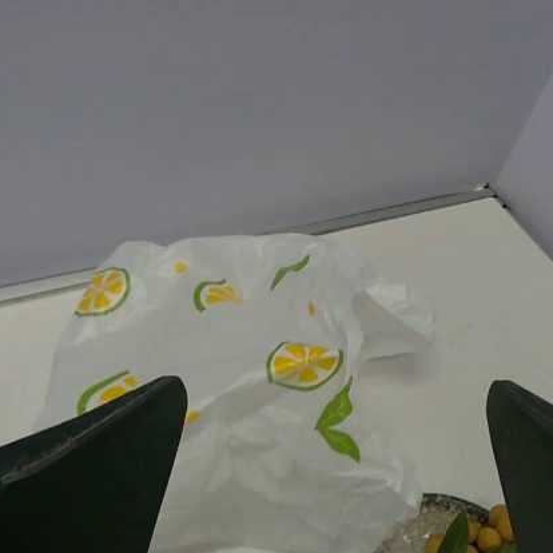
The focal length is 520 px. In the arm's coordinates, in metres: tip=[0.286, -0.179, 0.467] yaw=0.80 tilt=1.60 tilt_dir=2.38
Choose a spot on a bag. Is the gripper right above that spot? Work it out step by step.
Bag: pixel (254, 388)
Spot straight below the gripper: below the picture
Gap right in the picture: about -0.028 m
Gap up in the picture: about 0.149 m
Picture right, in the arm's axes = (cos(yaw), sin(yaw)) = (cos(0.80), sin(0.80)) = (0.697, 0.717)
Picture up, in the arm's axes = (-sin(yaw), cos(yaw)) = (-0.717, 0.697)
Move = gap right * picture right + gap up * picture up = -0.028 * (0.697, 0.717) + 0.149 * (-0.717, 0.697) = (-0.126, 0.084) m
New position = tip + move = (0.286, -0.179) + (-0.126, 0.084) = (0.160, -0.095) m
Length of the move = sqrt((-0.126)^2 + 0.084^2) = 0.151 m
Lined up (within 0.02 m)? 0.151 >= 0.02, so no
